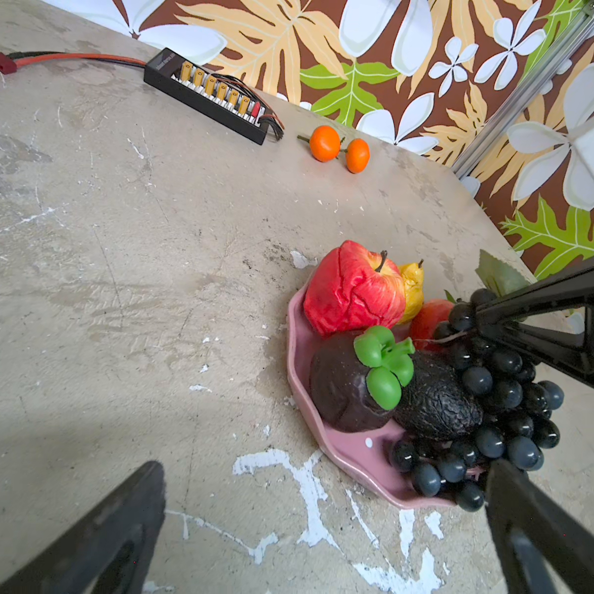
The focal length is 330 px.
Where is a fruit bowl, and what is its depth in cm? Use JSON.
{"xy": [356, 452], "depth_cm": 22.3}
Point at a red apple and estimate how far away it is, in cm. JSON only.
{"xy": [356, 285], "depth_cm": 22.6}
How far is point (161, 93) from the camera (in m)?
0.367
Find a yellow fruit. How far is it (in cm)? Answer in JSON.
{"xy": [413, 273], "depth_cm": 27.9}
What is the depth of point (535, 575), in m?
0.080
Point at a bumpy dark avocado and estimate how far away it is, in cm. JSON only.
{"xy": [439, 411], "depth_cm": 22.4}
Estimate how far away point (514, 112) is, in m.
0.754
